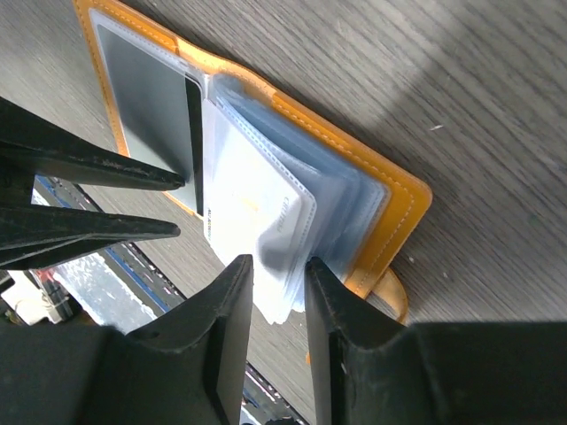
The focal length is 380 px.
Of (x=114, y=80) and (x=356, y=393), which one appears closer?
(x=356, y=393)

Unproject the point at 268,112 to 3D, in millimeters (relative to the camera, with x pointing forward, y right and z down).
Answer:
(123, -5, -32)

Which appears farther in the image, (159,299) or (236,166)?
(159,299)

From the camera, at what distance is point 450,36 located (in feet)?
0.280

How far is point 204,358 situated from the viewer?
0.205 ft

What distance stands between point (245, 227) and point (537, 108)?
0.104 meters

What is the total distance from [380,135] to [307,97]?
0.026 metres

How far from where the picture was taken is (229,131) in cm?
12.9

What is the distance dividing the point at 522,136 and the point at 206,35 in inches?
4.01

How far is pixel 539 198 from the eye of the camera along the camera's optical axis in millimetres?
93

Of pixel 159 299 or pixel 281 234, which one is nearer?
pixel 281 234

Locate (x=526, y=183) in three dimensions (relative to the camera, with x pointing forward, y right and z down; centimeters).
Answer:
(9.3, 6.0, -0.7)

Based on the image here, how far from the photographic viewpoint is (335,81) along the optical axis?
110 mm

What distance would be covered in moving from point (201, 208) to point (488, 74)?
0.140m

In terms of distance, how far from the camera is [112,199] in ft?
0.973

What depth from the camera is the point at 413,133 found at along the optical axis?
10.5cm

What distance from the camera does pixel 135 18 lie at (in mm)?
140
